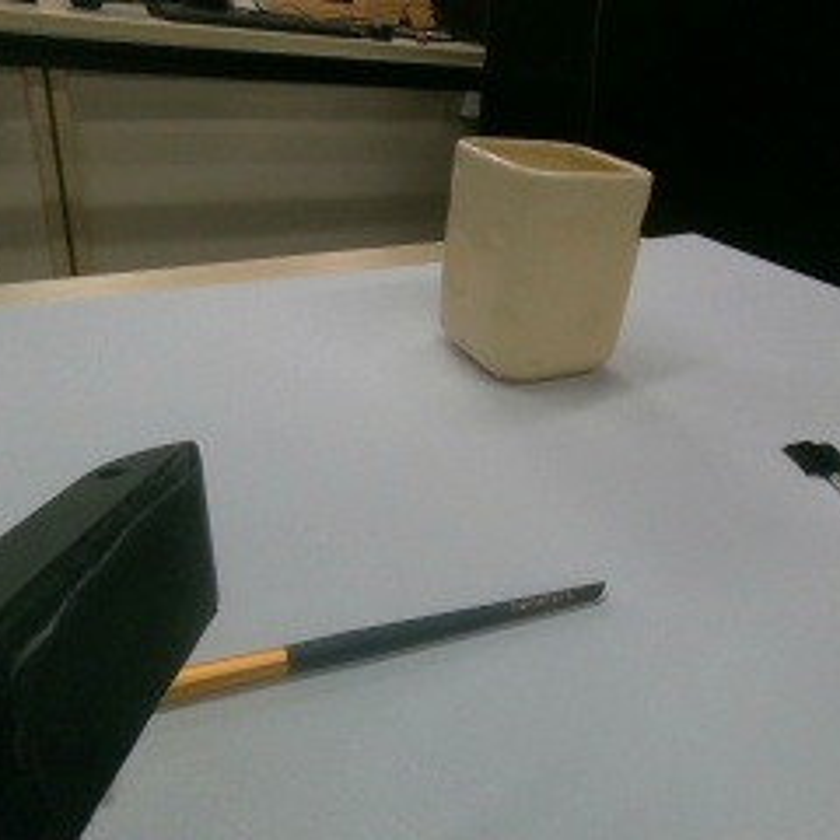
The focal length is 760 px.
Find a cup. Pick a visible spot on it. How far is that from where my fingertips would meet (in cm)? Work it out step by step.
Where the fingertips would meet: pixel (555, 471), depth ≈ 11.4 cm
Cup: pixel (547, 201), depth ≈ 35.0 cm
Forward = object depth − fingertip depth = 35.0 − 11.4 = 23.6 cm
Right of the fingertips ≈ 1.7 cm
Down from the fingertips ≈ -10.9 cm
Distance = √(forward² + right² + down²) = √(23.6² + 1.7² + (-10.9)²) = 26.1 cm
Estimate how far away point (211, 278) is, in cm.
53.5
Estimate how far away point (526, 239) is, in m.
0.358
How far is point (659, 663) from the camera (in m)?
0.239
